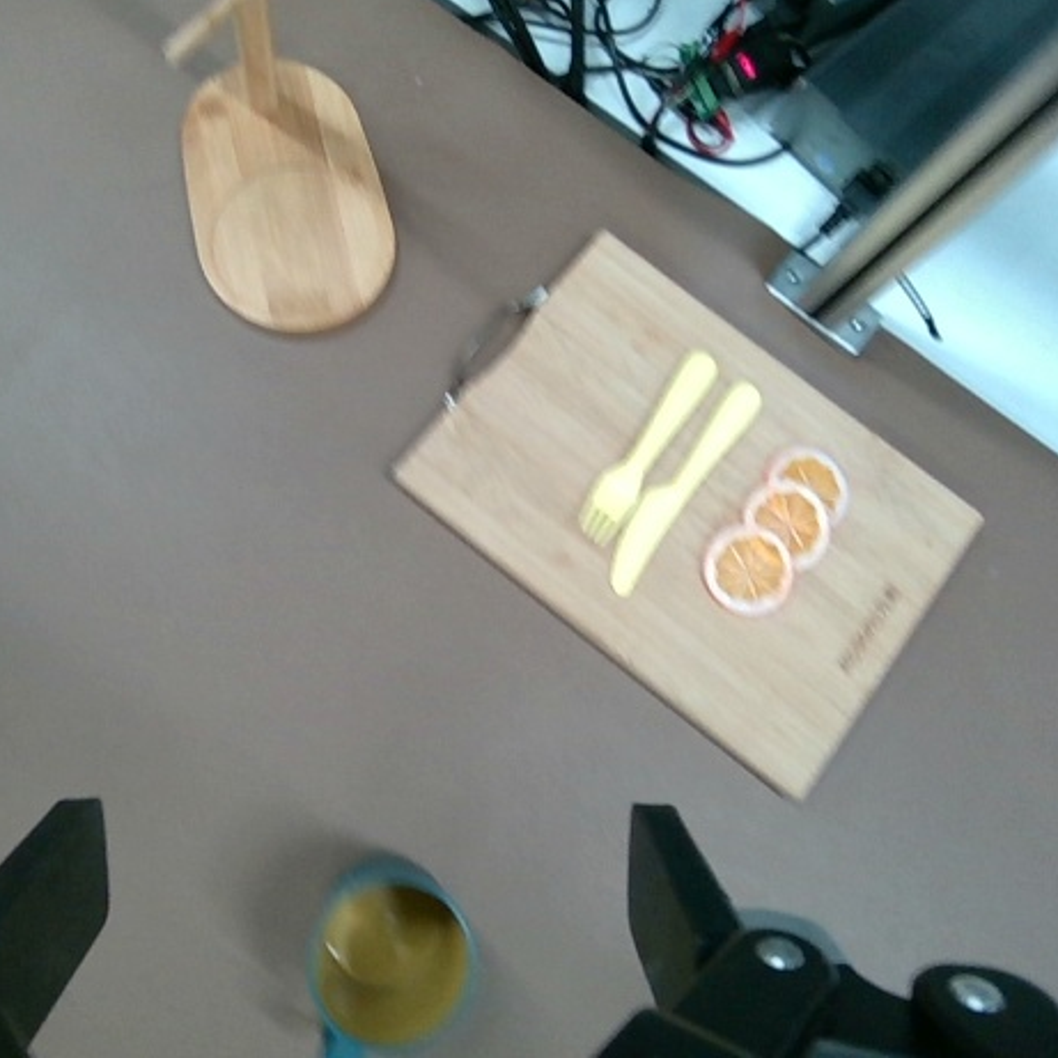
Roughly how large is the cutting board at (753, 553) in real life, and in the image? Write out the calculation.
Real size: about 32.5 cm
Edges: (503, 355), (892, 663)
Size in pixels = sqrt((892 - 503)^2 + (663 - 355)^2) = 496 px
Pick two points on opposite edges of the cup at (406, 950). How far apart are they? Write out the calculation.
Real size: about 9.8 cm
Edges: (309, 966), (474, 939)
Size in pixels = sqrt((474 - 309)^2 + (966 - 939)^2) = 167 px
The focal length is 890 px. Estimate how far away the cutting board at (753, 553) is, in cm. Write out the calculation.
Distance = focal length * real size / size in pixels = 890 * 32.5 / 496 = 58.3 cm
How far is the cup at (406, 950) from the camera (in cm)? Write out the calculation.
Distance = focal length * real size / size in pixels = 890 * 9.8 / 167 = 52.2 cm
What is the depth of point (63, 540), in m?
0.567
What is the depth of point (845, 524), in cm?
59.3
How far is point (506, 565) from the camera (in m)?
0.572
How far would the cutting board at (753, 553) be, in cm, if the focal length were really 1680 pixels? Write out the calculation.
Distance = focal length * real size / size in pixels = 1680 * 32.5 / 496 = 110.1 cm
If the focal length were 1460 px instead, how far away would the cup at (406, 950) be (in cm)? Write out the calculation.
Distance = focal length * real size / size in pixels = 1460 * 9.8 / 167 = 85.7 cm
